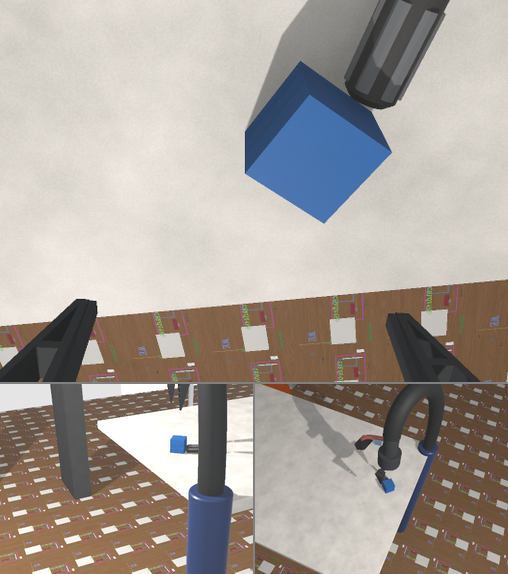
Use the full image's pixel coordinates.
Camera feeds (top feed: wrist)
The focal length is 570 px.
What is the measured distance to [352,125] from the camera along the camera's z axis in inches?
7.88

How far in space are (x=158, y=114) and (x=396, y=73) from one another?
9.7cm

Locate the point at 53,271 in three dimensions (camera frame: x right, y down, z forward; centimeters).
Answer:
(-10.1, 4.0, 27.8)

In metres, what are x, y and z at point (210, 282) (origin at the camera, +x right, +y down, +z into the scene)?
(-0.022, 0.045, 0.283)

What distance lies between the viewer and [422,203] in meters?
0.261

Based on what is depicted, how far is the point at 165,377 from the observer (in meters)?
1.635

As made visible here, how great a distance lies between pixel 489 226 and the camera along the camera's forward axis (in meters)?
0.268

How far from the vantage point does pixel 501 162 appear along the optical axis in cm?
25.1

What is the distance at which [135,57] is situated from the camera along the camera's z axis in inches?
8.84

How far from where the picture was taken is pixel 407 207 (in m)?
0.262

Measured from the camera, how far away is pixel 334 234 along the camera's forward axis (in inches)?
10.60

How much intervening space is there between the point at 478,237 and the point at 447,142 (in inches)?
2.13
